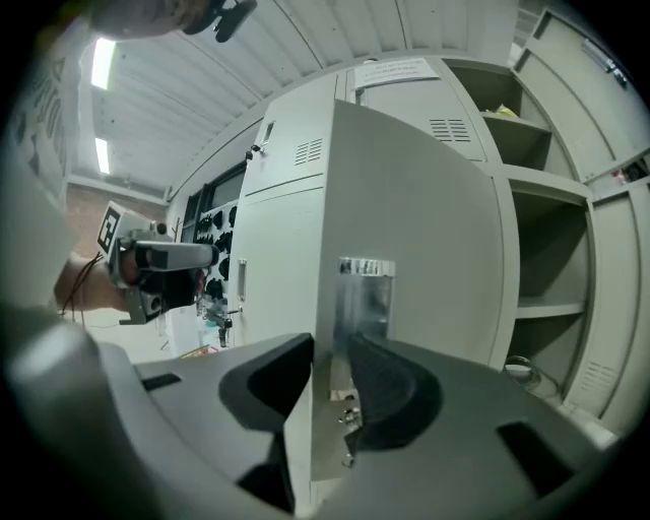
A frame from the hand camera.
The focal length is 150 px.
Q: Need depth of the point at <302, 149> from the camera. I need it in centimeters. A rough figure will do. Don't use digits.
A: thirty-one centimetres
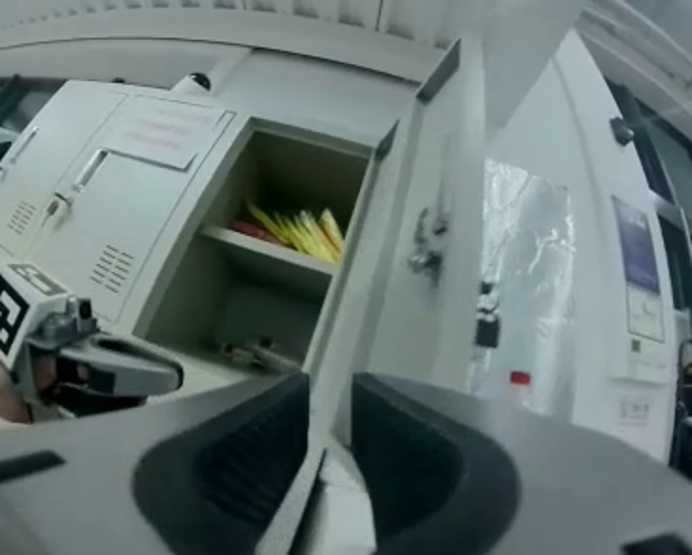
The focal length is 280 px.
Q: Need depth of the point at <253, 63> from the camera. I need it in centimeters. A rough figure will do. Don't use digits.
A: one hundred eleven centimetres
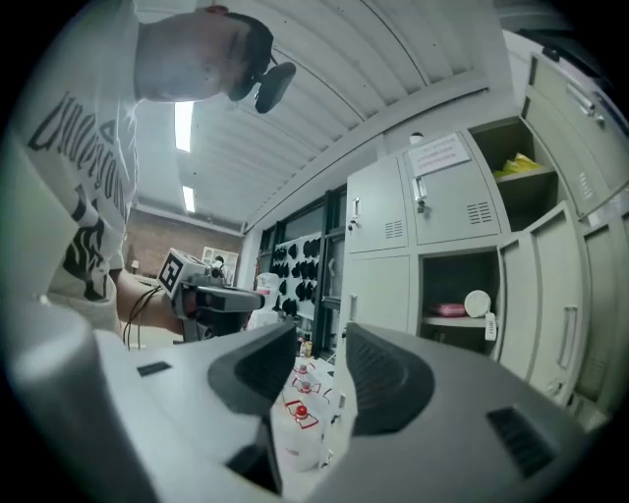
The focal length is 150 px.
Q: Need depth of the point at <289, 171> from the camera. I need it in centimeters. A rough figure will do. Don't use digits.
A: two hundred eighteen centimetres
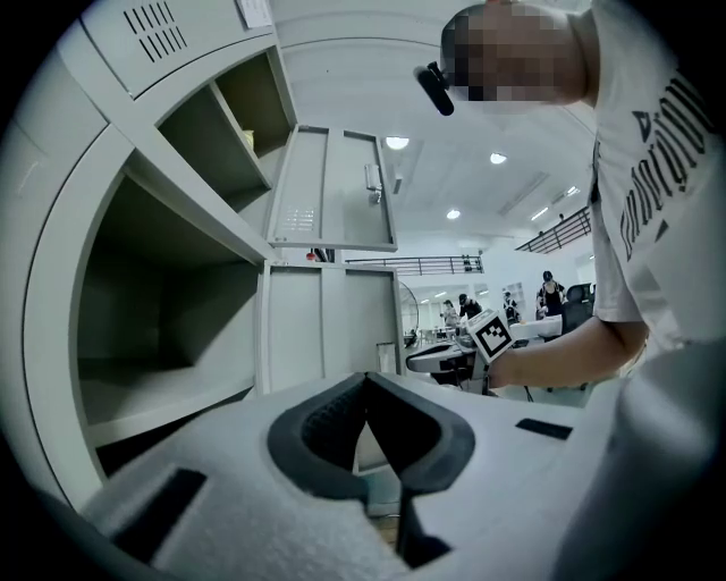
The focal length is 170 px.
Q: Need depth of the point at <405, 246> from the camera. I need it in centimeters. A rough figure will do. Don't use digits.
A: six hundred forty-eight centimetres
